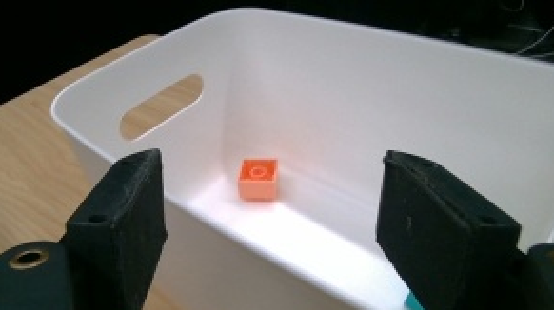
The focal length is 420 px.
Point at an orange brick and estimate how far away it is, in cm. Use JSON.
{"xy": [259, 177], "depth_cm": 35.1}
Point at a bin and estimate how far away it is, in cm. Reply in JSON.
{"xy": [332, 44], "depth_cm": 29.0}
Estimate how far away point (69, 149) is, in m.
0.468
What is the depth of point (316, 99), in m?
0.323
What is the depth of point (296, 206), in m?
0.353
